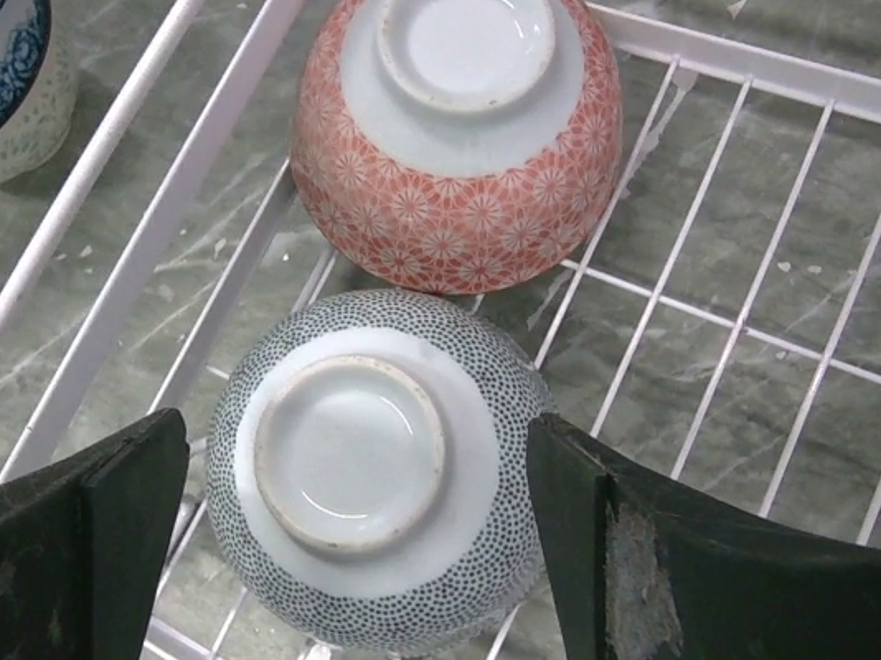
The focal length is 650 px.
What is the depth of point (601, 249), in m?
0.263
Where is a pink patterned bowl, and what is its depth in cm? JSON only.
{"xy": [457, 141], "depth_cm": 17.7}
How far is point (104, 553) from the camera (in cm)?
10.9
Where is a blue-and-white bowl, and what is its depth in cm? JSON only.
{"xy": [370, 509], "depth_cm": 15.5}
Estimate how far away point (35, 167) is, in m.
0.305
